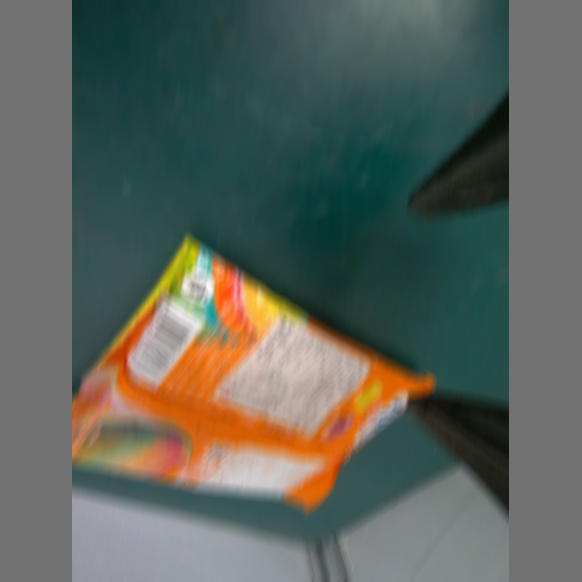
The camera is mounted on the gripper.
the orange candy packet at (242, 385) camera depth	11 centimeters.
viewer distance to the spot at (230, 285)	9 centimeters.
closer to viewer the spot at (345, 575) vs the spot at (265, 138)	The spot at (265, 138).
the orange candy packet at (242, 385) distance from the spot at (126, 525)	15 centimeters.
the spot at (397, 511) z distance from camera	26 centimeters.
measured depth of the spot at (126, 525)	15 centimeters.
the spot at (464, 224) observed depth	12 centimeters.
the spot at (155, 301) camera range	9 centimeters.
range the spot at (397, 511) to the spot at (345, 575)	8 centimeters.
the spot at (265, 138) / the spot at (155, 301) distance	7 centimeters.
